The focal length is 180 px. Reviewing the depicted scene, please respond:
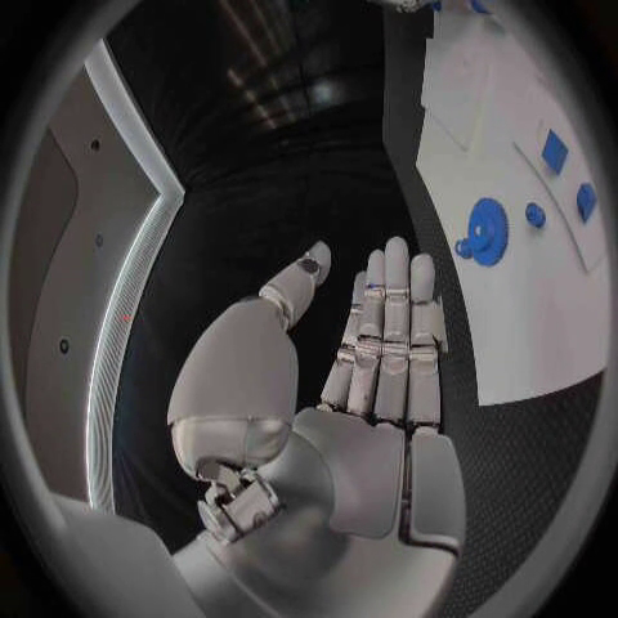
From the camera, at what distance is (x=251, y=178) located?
3.749 ft

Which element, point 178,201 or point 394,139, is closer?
point 394,139

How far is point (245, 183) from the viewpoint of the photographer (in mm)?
1137

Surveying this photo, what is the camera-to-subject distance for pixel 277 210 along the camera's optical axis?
926 millimetres

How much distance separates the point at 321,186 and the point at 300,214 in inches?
8.21

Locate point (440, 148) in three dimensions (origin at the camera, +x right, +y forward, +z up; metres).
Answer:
(0.209, 0.192, 0.207)

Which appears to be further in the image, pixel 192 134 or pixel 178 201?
pixel 178 201

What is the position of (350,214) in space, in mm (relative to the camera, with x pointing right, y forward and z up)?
(193, 793, 368)

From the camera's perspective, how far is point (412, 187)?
1.103 ft

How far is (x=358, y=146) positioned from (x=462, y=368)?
1.230 meters

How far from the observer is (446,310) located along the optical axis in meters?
0.240

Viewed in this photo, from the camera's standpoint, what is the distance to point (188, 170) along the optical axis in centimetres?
117.6

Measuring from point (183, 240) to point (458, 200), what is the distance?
1509mm

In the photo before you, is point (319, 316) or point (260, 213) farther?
point (260, 213)

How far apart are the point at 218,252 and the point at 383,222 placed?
883 millimetres

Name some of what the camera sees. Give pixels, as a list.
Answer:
- blue gear (484, 233)

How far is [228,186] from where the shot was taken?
119.8 cm

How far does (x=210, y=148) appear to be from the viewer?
41.48 inches
